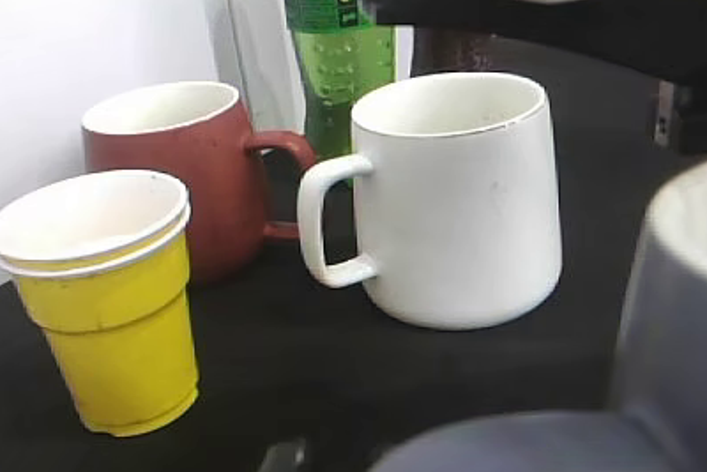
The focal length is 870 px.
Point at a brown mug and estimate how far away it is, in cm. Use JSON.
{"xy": [179, 163], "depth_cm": 39.4}
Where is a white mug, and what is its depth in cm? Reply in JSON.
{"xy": [451, 202], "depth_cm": 33.3}
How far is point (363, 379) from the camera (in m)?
0.334
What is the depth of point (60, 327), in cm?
30.0
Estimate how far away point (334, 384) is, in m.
0.333
